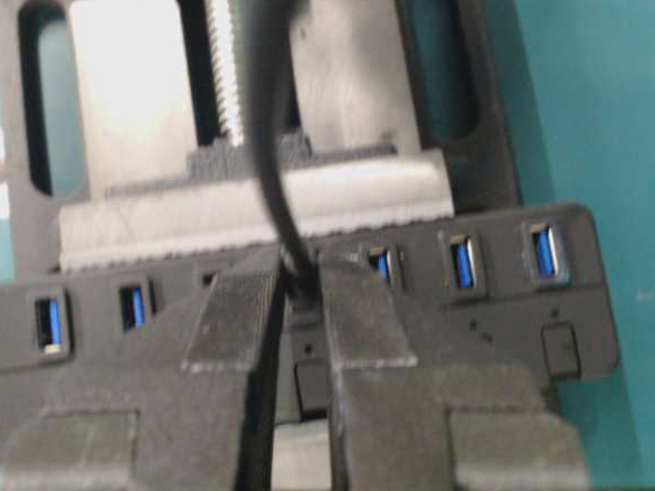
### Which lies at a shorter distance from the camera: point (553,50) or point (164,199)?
point (164,199)

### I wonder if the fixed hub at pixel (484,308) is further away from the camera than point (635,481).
no

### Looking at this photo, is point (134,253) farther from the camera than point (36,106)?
no

